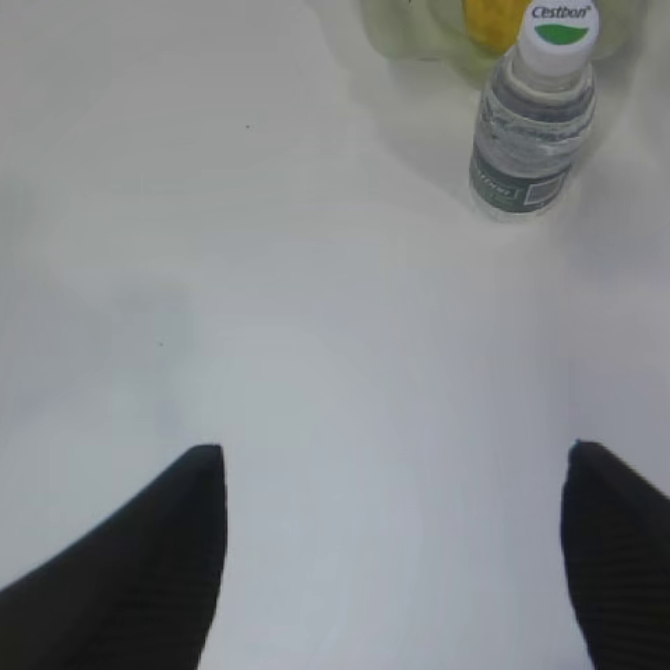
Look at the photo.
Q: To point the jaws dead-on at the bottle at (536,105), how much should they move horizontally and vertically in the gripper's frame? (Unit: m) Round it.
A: You'd move 0.07 m to the right and 0.05 m up.
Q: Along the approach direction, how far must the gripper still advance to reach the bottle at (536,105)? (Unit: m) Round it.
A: Around 0.24 m to go.
